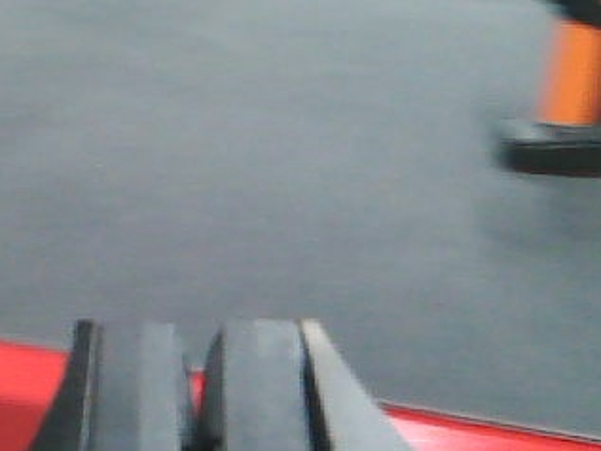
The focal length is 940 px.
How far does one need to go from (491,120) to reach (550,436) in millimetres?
338

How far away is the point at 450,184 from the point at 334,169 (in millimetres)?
69

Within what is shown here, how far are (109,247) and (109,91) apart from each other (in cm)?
23.2

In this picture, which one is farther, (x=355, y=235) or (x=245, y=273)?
(x=355, y=235)

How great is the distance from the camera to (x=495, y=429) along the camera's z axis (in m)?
0.38

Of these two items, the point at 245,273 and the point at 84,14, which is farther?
the point at 84,14

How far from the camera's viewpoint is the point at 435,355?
41.7cm

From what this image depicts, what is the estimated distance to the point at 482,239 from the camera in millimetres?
519

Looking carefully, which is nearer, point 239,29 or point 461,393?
point 461,393

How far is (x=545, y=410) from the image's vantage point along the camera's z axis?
39.1 cm

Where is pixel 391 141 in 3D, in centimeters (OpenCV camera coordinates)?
(6.0, -5.6, 62.9)

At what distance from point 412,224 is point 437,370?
13.6cm

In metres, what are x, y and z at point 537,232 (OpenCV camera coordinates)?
(0.128, 0.003, 0.533)

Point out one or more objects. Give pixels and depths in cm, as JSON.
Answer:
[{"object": "scanner", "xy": [586, 23], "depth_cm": 57.4}]

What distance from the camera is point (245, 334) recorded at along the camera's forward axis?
0.373 feet

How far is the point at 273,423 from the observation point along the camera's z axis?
10.0 centimetres

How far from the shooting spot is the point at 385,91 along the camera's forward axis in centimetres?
72.7

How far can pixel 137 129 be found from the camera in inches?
24.31
